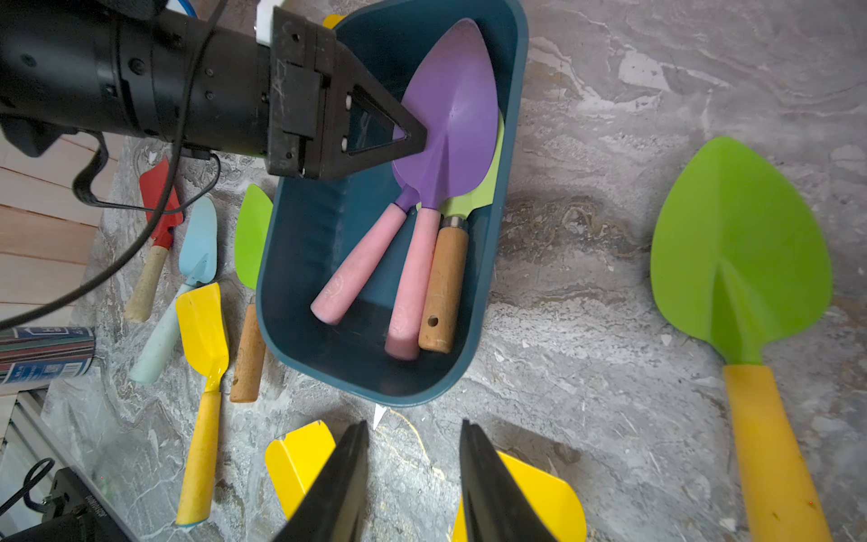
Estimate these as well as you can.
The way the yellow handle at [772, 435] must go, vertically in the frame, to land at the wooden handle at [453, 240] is up.
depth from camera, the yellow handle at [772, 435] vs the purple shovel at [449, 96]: closer
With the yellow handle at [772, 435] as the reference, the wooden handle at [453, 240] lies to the left in the picture.
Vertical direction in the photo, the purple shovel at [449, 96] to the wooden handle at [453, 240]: down.
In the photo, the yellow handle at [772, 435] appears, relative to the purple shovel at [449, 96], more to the right.
